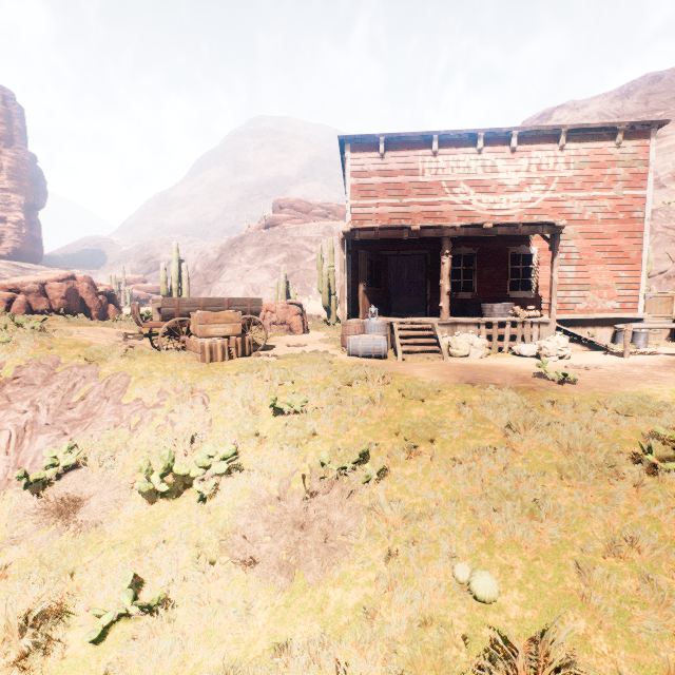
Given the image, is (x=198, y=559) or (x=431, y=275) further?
(x=431, y=275)

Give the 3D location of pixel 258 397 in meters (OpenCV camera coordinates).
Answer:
(-1.45, 1.10, 6.24)

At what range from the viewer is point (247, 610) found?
297 cm

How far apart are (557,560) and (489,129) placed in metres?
12.3

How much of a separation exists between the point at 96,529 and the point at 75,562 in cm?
35

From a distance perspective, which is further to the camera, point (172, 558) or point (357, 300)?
point (357, 300)

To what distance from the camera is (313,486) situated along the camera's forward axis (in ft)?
12.7

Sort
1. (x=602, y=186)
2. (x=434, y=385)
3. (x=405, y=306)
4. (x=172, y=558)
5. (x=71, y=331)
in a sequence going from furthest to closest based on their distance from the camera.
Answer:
(x=405, y=306), (x=602, y=186), (x=71, y=331), (x=434, y=385), (x=172, y=558)

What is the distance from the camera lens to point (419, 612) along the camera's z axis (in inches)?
107

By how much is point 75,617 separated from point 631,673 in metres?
4.53

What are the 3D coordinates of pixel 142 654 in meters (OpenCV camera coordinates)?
(-1.60, 2.61, 2.78)

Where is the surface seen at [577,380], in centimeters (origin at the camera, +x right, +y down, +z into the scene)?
(477, 85, 671)

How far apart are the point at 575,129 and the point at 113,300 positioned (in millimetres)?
20020

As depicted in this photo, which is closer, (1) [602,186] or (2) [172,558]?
(2) [172,558]

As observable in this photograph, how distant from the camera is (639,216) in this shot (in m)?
11.2

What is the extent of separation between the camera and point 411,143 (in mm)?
11500

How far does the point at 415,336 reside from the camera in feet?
33.7

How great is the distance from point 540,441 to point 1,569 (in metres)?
6.55

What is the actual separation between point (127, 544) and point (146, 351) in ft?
15.0

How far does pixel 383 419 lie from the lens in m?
5.49

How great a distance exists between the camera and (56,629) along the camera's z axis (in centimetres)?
310

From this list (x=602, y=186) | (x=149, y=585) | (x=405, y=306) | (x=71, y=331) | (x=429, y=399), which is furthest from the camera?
(x=405, y=306)

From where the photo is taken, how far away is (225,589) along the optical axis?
322cm
